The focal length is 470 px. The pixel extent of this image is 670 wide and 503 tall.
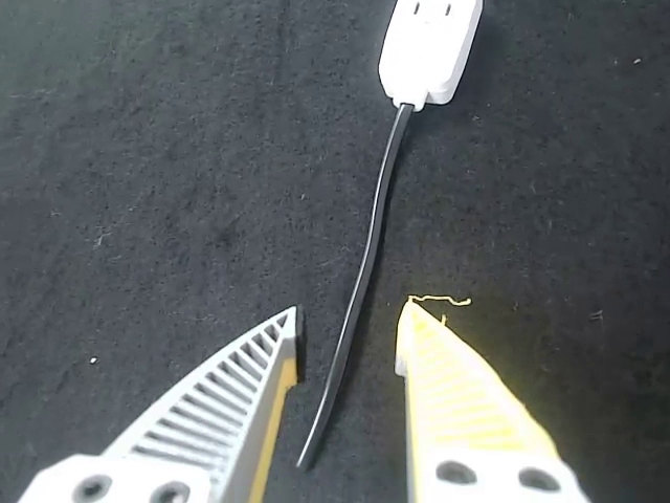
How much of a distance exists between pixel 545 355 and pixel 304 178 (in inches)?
4.20

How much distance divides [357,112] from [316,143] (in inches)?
0.82

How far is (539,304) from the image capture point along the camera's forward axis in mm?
153

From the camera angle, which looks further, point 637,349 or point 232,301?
point 232,301

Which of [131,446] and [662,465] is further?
[662,465]

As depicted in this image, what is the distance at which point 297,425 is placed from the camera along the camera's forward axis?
158 mm

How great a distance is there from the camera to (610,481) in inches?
5.20

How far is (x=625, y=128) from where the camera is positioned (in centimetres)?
16.7

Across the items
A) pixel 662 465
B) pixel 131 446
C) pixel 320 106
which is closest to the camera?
pixel 131 446

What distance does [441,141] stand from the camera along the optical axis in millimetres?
182

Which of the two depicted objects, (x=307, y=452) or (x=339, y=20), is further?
(x=339, y=20)

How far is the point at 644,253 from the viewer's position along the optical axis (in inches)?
5.94

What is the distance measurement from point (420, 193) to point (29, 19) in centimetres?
25.1

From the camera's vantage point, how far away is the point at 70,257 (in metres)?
0.205

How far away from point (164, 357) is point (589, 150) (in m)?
0.170

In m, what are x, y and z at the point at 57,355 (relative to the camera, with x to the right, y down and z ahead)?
(-0.105, 0.044, 0.189)

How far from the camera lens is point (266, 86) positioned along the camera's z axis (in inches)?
8.36

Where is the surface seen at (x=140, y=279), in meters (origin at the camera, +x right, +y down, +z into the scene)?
(-0.074, 0.014, 0.192)

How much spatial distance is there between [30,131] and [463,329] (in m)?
0.225

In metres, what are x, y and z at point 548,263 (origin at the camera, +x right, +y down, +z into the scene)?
(0.074, 0.006, 0.157)

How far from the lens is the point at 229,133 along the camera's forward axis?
8.18 inches

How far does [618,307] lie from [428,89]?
97 mm

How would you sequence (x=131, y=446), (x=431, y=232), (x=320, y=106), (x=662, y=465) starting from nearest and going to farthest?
(x=131, y=446), (x=662, y=465), (x=431, y=232), (x=320, y=106)
